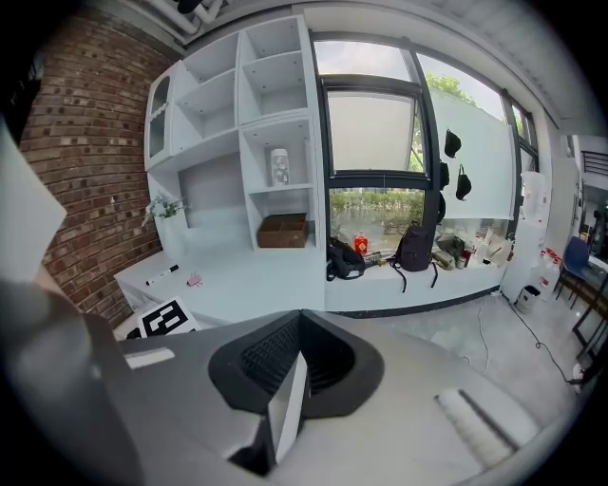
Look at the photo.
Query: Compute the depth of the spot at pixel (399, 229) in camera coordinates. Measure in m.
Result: 1.213 m.
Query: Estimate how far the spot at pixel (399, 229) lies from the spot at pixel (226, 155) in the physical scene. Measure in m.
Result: 1.532 m.
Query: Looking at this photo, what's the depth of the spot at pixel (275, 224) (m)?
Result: 0.657 m.
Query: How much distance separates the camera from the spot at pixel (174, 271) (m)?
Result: 0.441 m.
